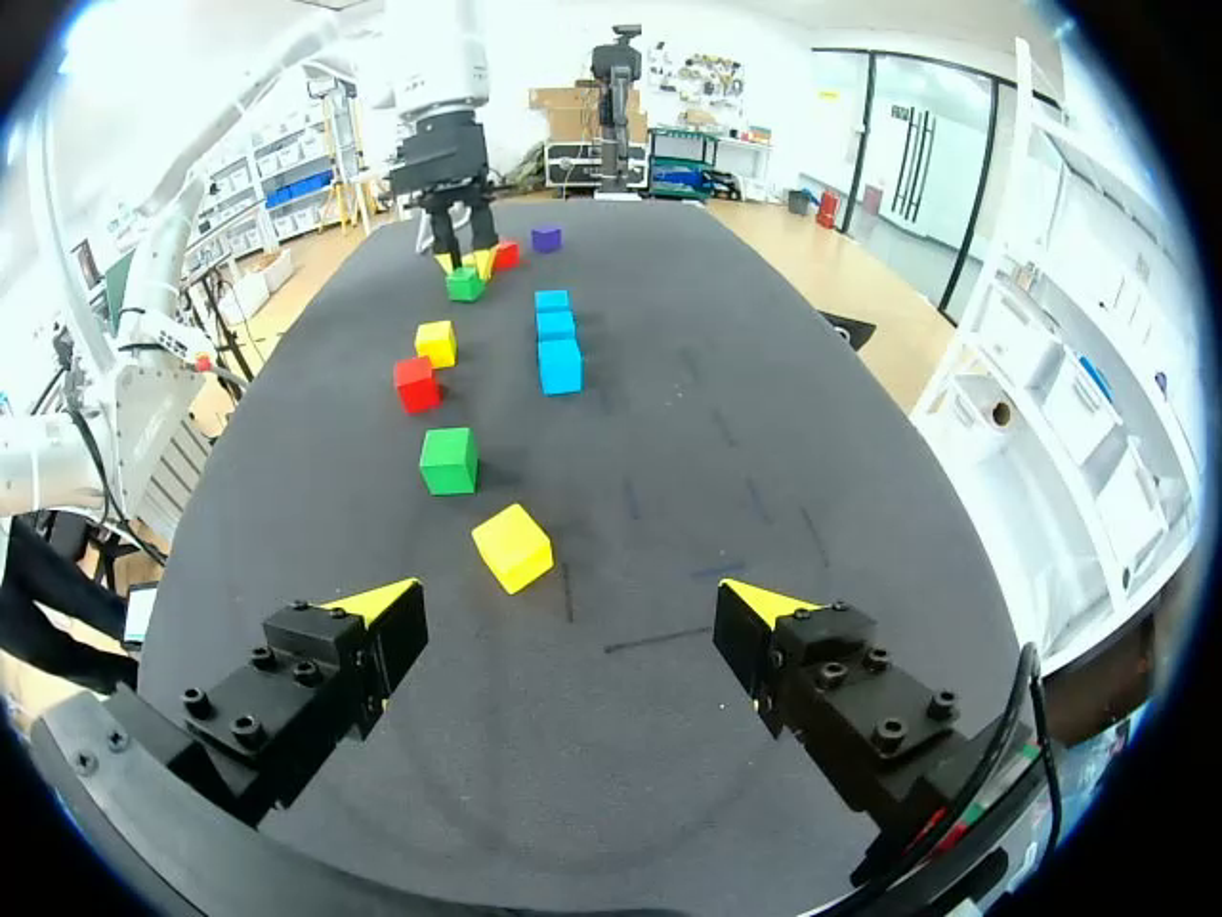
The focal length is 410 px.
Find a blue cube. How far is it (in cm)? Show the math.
Position in the image: (558, 354)
Edges: (560, 341), (560, 394)
Apparent size = 394 - 341 = 53 px
Actual size: about 4.2 cm
Distance = focal length * actual size / apparent size = 410 * 4.2 / 53 = 32.5 cm
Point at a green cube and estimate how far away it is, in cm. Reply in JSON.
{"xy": [447, 453], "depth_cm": 23.3}
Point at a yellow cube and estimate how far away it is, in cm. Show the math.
Position in the image: (516, 549)
Edges: (489, 564), (539, 529)
Apparent size = sqrt((539 - 489)^2 + (564 - 529)^2) = 61 px
Actual size: about 3.1 cm
Distance = focal length * actual size / apparent size = 410 * 3.1 / 61 = 20.8 cm
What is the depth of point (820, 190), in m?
3.38
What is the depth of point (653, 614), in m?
0.20
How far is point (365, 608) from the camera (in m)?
0.08
